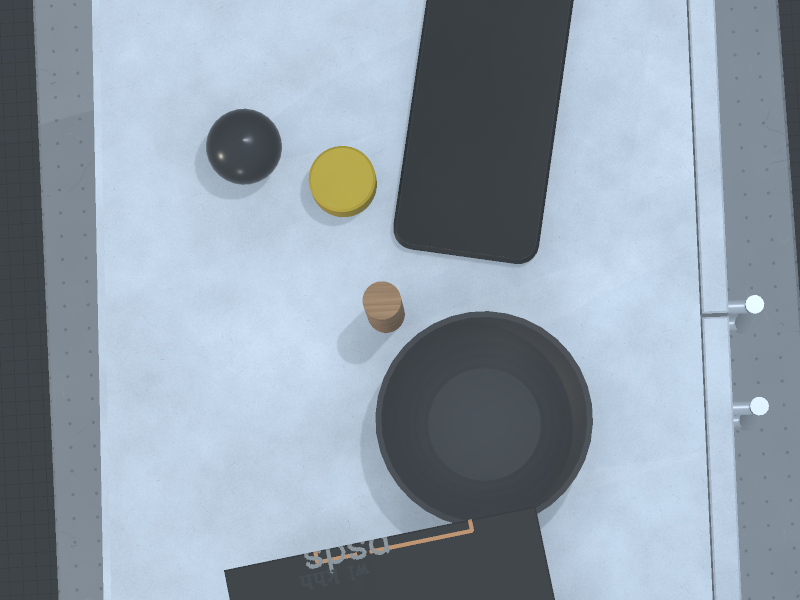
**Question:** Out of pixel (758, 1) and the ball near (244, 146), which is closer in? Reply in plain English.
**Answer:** The ball near (244, 146) is the nearer one.

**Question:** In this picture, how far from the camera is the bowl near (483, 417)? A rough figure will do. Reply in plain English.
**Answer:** 1.7 m or so.

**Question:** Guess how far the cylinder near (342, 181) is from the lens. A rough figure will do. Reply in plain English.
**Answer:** It's about 1.7 m away.

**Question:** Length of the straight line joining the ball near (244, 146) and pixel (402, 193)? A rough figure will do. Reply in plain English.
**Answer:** About 0.1 m, straight-line.

